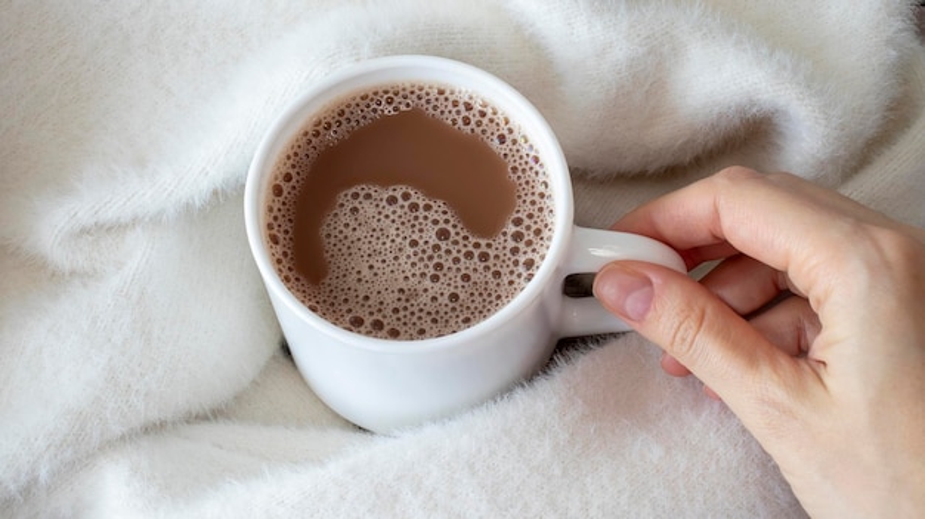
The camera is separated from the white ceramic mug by forty centimetres.
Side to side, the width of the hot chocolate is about seven centimetres.
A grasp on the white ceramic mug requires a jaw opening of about nine centimetres.
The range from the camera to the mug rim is forty-four centimetres.
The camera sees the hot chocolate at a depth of forty-four centimetres.
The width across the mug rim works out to eight centimetres.
